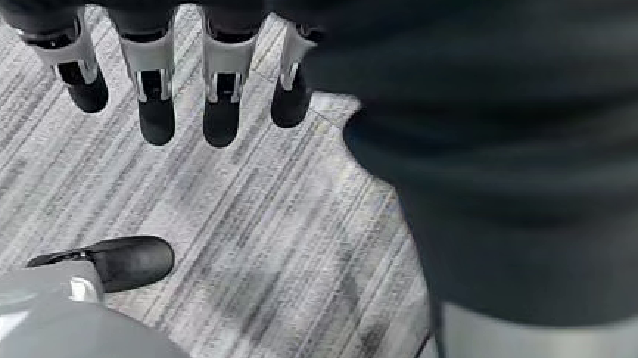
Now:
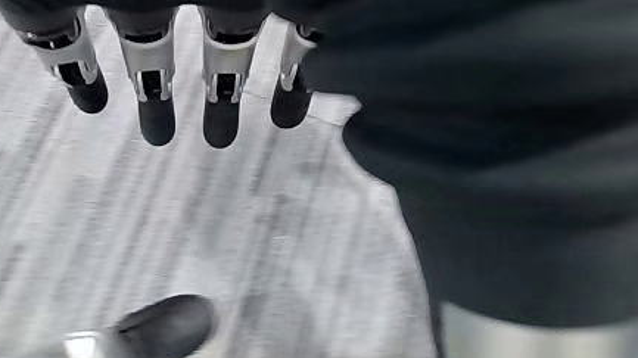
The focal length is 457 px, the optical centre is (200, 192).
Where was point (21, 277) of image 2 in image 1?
[23, 190]
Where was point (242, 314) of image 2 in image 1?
[198, 263]
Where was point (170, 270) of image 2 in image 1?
[147, 214]
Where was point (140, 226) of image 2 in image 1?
[131, 171]
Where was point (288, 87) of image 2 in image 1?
on the gripper
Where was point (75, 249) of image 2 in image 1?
[73, 178]
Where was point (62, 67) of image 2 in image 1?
on the gripper
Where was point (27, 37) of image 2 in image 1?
on the gripper
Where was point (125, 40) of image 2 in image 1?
on the gripper
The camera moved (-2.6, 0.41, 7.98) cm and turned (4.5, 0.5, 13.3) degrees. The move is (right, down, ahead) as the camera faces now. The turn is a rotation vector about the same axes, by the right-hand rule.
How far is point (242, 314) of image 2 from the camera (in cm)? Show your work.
Same point in image 1: (198, 263)
Lens distortion: small
Without the rotation = (198, 263) rotated by (-4.5, -0.5, -13.3) degrees = (215, 299)
Shift in x = 215 - 242 = -27 px
Pixels from centre = 215 - 200 = 15 px
Depth = (focal length * move right - pixels from centre * move ahead) / shift = (457 * (-2.6) - 15 * 7.98) / (-27) = (-1188.2 - 119.7) / (-27) = -1307.9 / (-27) = 48.4 cm
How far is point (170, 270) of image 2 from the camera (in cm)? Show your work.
Same point in image 1: (147, 214)
Lens distortion: small
Without the rotation = (147, 214) rotated by (-4.5, -0.5, -13.3) degrees = (153, 262)
Shift in x = 153 - 170 = -17 px
Pixels from centre = 153 - 200 = -47 px
Depth = (focal length * move right - pixels from centre * move ahead) / shift = (457 * (-2.6) - (-47) * 7.98) / (-17) = (-1188.2 - (-375.06)) / (-17) = -813.14 / (-17) = 47.8 cm
